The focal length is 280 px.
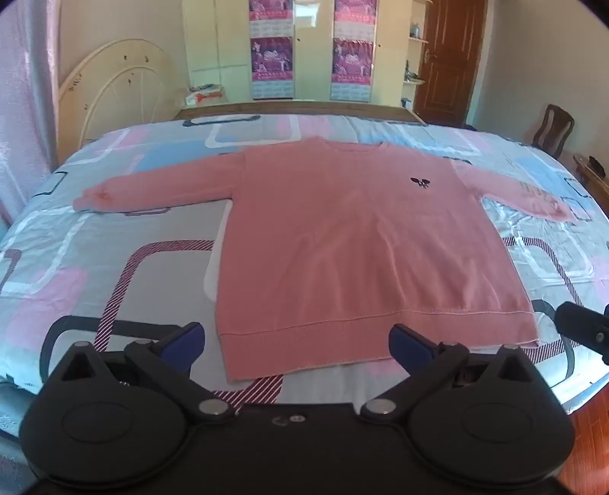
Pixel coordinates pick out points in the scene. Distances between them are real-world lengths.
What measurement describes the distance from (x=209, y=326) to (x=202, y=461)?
0.971ft

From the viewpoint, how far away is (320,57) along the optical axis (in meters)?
2.125

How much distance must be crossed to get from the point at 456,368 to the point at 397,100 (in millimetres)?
3046

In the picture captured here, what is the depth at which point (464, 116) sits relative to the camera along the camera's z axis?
2.928 metres

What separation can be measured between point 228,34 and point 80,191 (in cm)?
230.6

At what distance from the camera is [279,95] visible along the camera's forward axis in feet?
7.831

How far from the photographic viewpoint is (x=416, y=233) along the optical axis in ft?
1.403

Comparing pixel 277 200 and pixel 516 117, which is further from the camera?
pixel 516 117

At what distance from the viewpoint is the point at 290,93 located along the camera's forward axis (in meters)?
2.379

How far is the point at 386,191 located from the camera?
0.510 meters

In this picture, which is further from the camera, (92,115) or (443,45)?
(443,45)

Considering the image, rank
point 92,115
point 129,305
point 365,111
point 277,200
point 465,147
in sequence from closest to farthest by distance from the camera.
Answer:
point 129,305 → point 277,200 → point 465,147 → point 92,115 → point 365,111

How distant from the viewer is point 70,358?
6.7 cm

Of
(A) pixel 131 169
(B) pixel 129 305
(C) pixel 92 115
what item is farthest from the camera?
(C) pixel 92 115

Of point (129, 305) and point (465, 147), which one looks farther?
point (465, 147)

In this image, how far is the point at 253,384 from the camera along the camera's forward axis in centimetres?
27.6

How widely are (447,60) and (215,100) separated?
2.697m

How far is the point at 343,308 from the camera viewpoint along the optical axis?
33.0 centimetres

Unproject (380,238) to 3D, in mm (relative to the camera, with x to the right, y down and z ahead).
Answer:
(127, -27, 415)

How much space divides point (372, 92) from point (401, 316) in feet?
9.032

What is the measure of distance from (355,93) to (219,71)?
1.333m

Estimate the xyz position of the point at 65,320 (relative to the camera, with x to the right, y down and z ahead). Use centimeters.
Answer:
(-34.6, 9.5, 30.8)

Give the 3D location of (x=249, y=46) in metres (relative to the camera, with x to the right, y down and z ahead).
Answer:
(-0.428, -1.906, 2.016)
